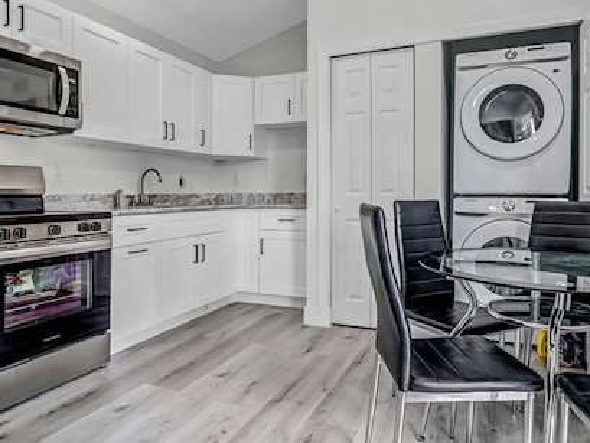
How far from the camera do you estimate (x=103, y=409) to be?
7.35 ft

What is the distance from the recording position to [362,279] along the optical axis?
3.62m

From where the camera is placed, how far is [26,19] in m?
2.68

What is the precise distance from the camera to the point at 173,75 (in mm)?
3869

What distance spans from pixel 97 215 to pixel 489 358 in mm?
2232

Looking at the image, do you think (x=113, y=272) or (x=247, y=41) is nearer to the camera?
(x=113, y=272)

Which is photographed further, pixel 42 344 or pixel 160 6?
pixel 160 6

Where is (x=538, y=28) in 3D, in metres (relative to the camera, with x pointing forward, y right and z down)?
(3.07, 1.63, -1.29)

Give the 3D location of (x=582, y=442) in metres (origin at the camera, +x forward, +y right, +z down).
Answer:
(1.95, 1.22, 0.94)

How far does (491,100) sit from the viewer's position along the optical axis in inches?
125

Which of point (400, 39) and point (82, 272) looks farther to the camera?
point (400, 39)

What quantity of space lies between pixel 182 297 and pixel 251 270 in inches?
36.0

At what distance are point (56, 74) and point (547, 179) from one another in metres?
3.16

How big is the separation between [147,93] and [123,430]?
2500 mm

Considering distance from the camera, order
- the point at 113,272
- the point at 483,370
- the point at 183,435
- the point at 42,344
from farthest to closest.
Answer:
the point at 113,272 > the point at 42,344 > the point at 183,435 > the point at 483,370

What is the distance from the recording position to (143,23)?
407 centimetres

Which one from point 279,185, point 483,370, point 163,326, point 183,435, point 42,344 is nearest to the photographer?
point 483,370

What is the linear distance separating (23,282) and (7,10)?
150 cm

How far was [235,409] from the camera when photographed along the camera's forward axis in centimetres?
224

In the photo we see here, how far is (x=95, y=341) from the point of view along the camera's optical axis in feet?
8.96

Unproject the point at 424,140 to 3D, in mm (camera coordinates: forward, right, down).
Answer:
(3359, 948, -589)

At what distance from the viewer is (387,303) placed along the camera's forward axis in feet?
4.90

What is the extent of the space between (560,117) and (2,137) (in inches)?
141
